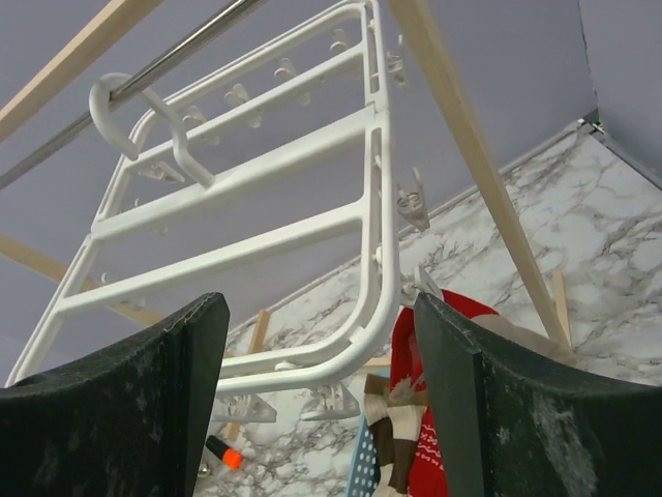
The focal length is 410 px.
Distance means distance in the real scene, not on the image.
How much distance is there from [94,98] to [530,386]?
0.304 m

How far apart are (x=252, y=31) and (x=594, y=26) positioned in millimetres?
496

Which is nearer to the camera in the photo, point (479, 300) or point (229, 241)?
point (479, 300)

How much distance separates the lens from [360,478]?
54.3 cm

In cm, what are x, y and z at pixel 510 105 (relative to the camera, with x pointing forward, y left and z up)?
(69.0, -30.2, 25.1)

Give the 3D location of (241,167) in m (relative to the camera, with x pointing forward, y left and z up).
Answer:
(0.338, 0.077, 0.070)

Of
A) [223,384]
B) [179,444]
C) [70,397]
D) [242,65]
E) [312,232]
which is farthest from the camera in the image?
[242,65]

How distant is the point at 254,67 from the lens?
44.8 centimetres

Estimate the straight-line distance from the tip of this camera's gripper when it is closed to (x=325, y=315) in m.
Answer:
0.686

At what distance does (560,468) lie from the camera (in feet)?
0.189

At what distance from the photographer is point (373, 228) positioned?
0.213m

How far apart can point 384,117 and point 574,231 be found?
49.8 centimetres

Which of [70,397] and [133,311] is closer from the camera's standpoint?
[70,397]

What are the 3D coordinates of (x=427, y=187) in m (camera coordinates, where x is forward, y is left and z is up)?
(0.783, -0.181, 0.123)

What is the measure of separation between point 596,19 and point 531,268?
0.466 meters

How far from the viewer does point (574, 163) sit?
2.264 ft

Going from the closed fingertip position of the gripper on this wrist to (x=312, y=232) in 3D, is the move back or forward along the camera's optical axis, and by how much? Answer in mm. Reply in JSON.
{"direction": "forward", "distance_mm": 83}

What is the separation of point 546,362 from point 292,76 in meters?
0.388

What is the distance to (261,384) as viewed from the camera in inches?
7.60

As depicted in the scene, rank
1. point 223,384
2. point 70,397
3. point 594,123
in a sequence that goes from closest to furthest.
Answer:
point 70,397, point 223,384, point 594,123

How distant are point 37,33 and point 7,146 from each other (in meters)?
0.174

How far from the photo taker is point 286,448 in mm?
708

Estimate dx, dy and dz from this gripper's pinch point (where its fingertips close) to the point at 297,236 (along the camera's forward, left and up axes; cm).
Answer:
(8.7, 1.6, 2.8)

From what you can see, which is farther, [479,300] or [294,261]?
[294,261]

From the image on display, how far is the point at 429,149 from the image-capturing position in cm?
72.2

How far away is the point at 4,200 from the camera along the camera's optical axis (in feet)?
2.034

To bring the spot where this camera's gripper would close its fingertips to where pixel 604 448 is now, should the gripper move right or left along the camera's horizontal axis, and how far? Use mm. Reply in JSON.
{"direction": "right", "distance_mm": 39}
